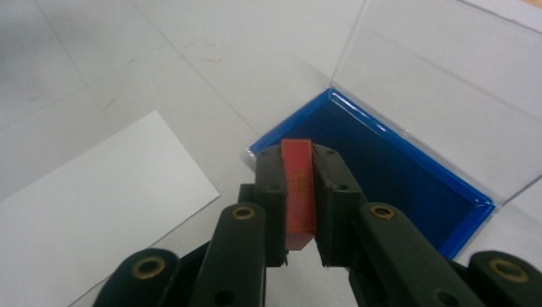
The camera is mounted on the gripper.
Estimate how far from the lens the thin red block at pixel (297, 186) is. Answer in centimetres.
Somewhere near 9.4 cm.
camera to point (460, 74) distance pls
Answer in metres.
Approximately 0.224 m.
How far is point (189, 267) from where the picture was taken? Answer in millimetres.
Depth: 63 mm.
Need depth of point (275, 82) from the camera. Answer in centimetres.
Depth: 25.0 cm.
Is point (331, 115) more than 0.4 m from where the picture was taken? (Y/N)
N.
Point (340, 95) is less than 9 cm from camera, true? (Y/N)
N.
